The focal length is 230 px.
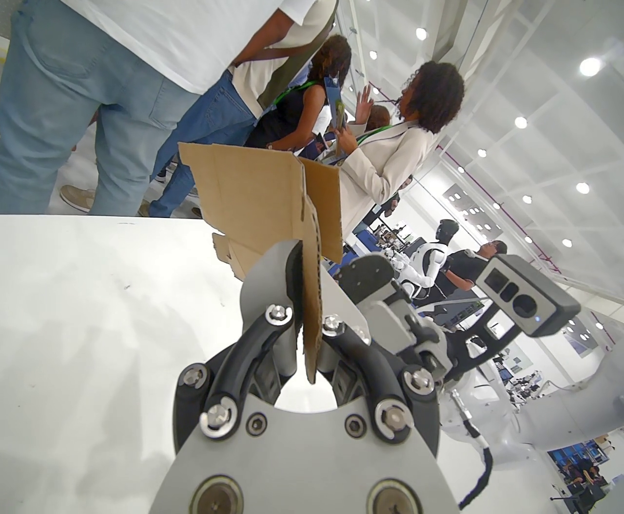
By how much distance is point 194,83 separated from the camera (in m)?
0.59

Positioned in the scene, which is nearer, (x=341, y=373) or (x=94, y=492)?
(x=341, y=373)

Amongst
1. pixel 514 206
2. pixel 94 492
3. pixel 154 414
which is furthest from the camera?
pixel 514 206

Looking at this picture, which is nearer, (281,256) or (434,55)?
(281,256)

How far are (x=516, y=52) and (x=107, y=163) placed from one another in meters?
4.90

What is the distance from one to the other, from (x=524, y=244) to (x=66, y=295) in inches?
307.07

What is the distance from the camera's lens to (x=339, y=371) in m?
0.08

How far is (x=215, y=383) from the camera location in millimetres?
66

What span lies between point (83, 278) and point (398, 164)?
101.9 centimetres

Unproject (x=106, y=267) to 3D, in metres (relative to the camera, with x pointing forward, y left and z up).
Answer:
(0.329, 0.289, -0.007)

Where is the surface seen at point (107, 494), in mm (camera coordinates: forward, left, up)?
(178, 172, -202)

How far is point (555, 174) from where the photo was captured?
374.2cm

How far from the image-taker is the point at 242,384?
0.217ft

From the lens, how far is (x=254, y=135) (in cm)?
150.2

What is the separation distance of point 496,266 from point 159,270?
461 millimetres

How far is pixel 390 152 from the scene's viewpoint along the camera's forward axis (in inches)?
37.74

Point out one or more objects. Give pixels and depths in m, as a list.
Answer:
- white table (73,291): 0.276 m

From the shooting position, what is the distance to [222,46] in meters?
0.56
